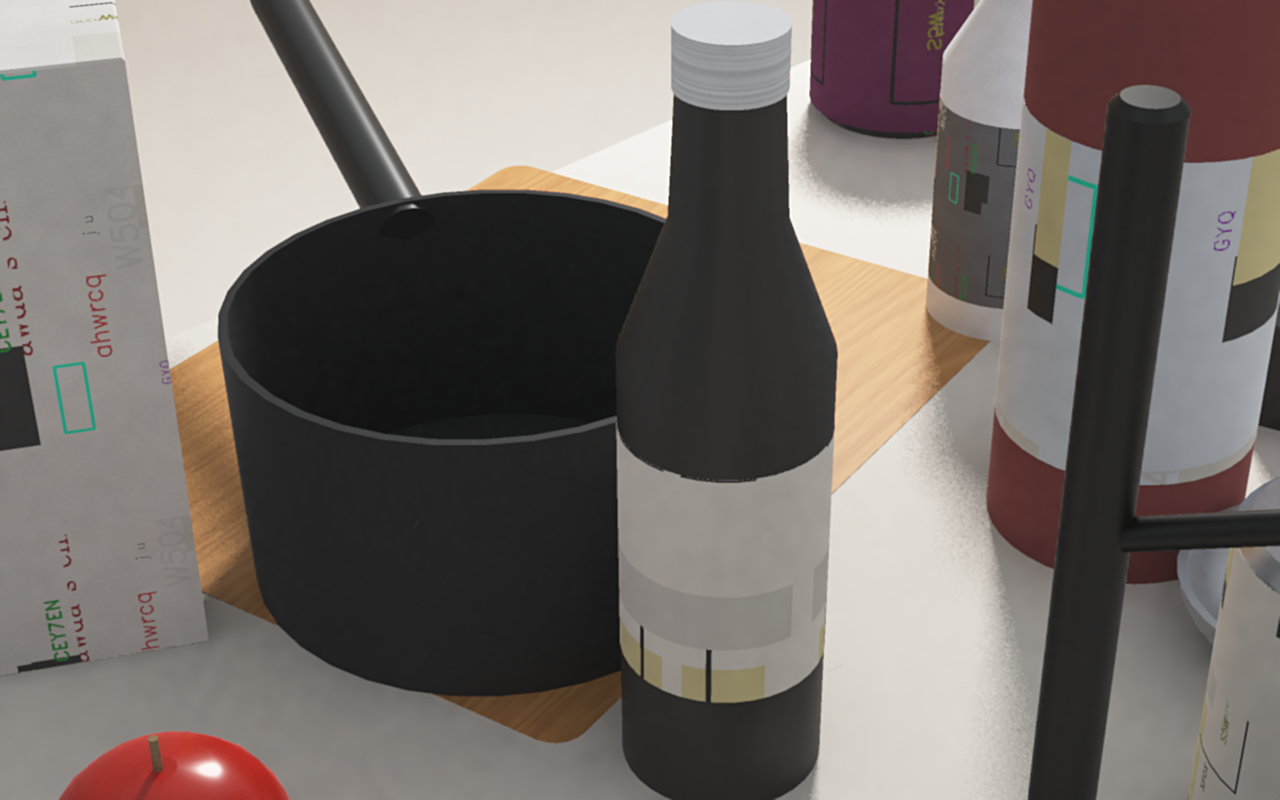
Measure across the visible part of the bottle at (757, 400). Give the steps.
Physical size: about 5.8 cm
Endpoints: (616, 400), (835, 400)
Size in pixels = 835 - 616 = 219 px
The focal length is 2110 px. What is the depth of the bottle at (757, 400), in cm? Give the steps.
Depth = focal length * physical size / size in pixels = 2110 * 5.8 / 219 = 55.9 cm
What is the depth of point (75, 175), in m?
0.59
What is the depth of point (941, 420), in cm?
79.8
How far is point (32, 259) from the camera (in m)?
0.60
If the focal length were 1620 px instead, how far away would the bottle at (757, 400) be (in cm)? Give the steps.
Depth = focal length * physical size / size in pixels = 1620 * 5.8 / 219 = 42.9 cm
